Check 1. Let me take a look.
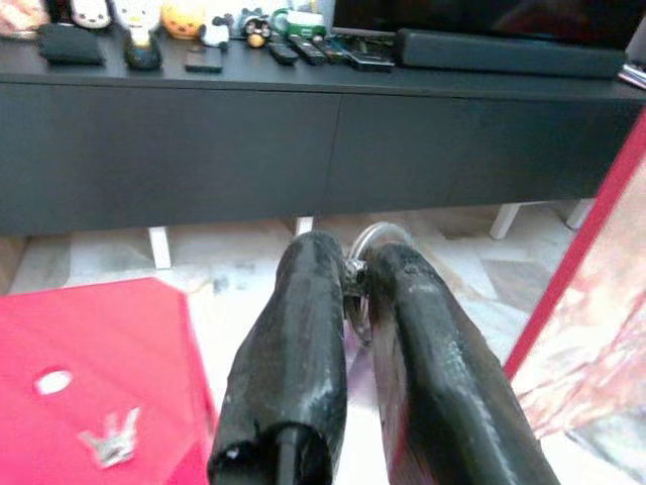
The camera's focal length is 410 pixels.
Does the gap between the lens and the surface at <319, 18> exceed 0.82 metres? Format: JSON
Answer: {"estimate": true}
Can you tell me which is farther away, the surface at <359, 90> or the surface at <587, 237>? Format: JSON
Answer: {"estimate": "surface at <359, 90>"}
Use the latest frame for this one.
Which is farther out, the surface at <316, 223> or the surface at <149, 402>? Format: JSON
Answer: {"estimate": "surface at <316, 223>"}
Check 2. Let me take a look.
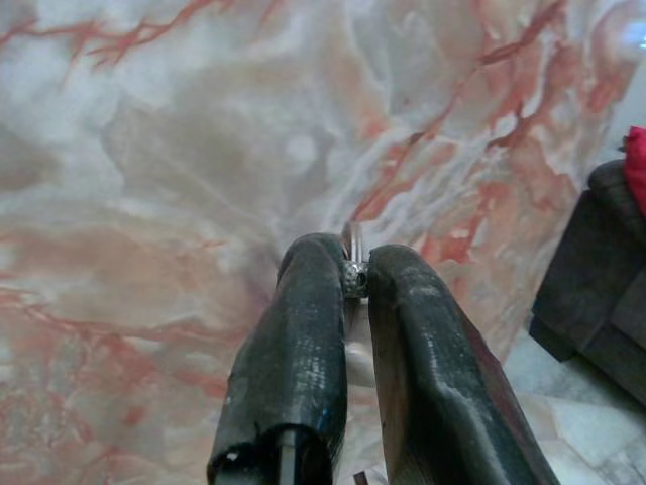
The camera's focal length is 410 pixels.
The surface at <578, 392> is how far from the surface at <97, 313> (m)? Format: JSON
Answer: {"estimate_m": 1.15}
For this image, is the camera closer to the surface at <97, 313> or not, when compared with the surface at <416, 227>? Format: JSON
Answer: {"estimate": true}
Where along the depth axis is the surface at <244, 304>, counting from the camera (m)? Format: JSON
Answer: {"estimate_m": 0.33}
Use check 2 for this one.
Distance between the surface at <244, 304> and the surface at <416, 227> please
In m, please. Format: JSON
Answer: {"estimate_m": 0.17}
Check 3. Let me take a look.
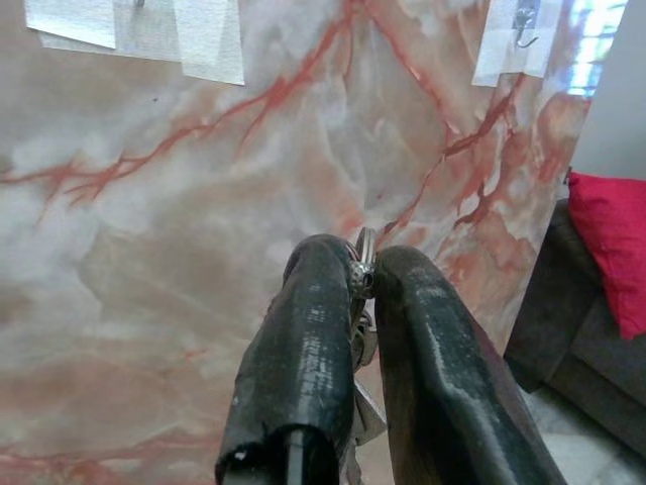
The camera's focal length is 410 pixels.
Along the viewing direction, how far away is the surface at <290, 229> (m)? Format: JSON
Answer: {"estimate_m": 0.29}
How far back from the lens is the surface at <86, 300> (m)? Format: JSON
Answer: {"estimate_m": 0.23}
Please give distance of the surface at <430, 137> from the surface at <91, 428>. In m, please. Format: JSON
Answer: {"estimate_m": 0.32}
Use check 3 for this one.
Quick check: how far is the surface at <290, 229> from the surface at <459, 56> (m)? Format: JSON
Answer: {"estimate_m": 0.19}
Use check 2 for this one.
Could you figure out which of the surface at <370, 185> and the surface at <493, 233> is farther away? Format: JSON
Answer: {"estimate": "surface at <493, 233>"}
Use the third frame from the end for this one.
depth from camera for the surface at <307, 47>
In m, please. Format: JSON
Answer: {"estimate_m": 1.01}
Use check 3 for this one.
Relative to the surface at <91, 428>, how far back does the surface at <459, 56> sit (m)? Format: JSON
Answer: {"estimate_m": 0.05}
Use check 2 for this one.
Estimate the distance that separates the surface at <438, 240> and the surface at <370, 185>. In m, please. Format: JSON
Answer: {"estimate_m": 0.12}
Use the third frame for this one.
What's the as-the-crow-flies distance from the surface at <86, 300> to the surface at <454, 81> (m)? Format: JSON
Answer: {"estimate_m": 0.30}
